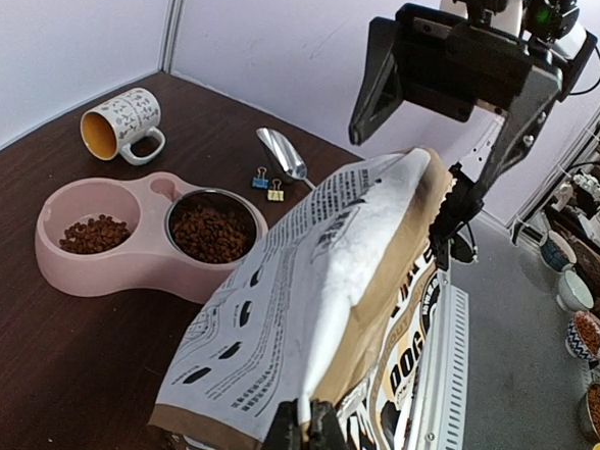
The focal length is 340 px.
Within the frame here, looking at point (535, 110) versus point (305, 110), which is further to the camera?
point (305, 110)

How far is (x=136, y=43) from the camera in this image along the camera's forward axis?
68.3 centimetres

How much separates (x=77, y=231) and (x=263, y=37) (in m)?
0.60

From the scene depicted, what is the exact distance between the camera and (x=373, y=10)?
2.037ft

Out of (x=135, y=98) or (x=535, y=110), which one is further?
(x=135, y=98)

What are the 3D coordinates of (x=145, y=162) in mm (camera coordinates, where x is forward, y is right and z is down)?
(511, -249, -102)

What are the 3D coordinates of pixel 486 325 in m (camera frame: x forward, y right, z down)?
(0.503, 0.314, 0.165)

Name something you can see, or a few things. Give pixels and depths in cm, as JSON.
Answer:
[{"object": "pink double bowl", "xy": [52, 270], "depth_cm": 31.3}, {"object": "patterned mug", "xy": [118, 122], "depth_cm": 45.6}]

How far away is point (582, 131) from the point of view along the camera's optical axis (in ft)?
1.90

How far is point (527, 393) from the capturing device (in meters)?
0.42

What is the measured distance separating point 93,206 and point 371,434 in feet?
1.38

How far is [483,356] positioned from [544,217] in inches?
30.75

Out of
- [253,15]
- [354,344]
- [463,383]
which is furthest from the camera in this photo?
[253,15]

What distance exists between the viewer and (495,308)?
0.54 metres

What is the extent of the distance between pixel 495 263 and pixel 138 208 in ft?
2.19

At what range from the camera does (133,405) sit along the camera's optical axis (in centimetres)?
27.2

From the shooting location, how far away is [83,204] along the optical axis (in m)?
0.39

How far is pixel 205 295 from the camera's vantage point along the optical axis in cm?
37.5
